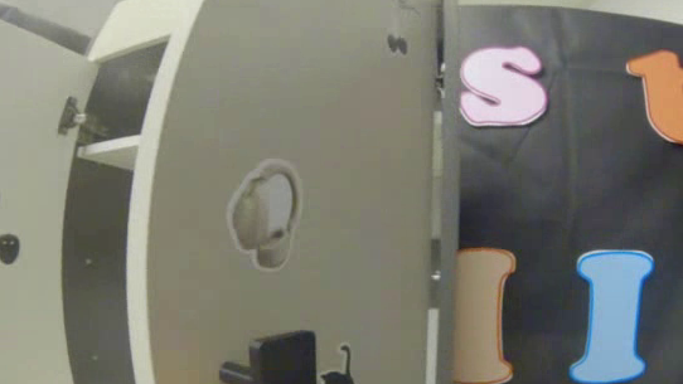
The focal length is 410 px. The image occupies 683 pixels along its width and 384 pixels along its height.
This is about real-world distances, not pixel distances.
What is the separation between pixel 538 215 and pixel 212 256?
728 mm

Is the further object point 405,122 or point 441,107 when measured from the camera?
point 441,107

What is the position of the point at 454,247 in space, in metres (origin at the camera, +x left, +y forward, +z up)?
(-0.095, 0.326, -0.052)

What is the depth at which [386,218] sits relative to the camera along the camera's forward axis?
267mm

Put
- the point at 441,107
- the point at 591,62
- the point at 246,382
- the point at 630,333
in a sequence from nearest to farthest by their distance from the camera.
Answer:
the point at 246,382
the point at 441,107
the point at 630,333
the point at 591,62

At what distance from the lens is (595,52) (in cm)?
75.3

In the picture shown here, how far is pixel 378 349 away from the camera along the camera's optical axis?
0.789 ft

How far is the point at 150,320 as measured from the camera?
106 millimetres

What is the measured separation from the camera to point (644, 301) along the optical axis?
609 mm

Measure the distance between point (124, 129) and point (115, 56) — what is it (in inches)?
5.44

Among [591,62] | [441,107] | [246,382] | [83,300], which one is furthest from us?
[591,62]

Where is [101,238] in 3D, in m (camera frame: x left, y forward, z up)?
(0.378, 0.550, -0.059)

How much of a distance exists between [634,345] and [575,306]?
0.170 metres

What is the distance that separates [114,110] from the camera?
1.849ft

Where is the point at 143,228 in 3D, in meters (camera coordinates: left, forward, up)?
(0.061, 0.113, -0.009)

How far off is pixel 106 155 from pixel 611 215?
2.931 feet

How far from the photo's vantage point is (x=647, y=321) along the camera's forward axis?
1.959 ft

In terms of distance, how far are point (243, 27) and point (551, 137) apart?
757mm

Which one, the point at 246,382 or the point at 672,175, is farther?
the point at 672,175

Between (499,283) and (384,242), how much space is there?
0.546 m

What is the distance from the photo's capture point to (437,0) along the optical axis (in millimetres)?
394

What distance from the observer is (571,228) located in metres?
0.695

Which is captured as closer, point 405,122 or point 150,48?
point 405,122
